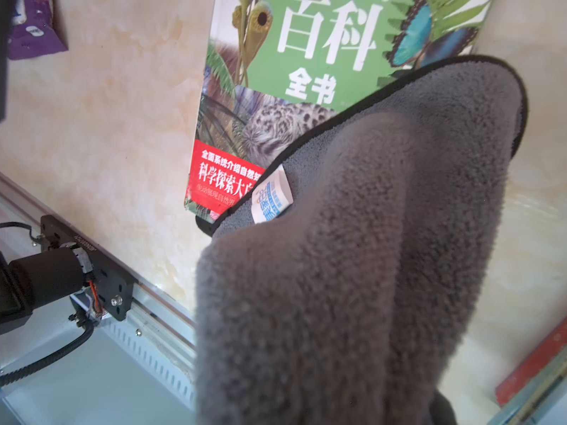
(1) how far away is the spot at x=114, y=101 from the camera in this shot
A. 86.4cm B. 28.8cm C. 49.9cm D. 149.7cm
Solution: B
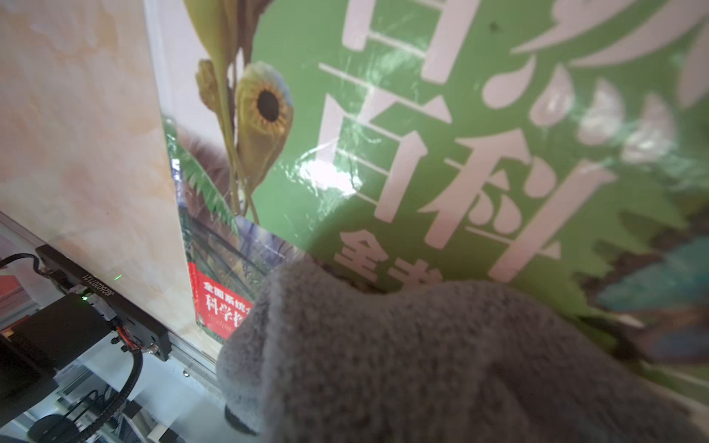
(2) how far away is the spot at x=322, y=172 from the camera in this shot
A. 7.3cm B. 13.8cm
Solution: A
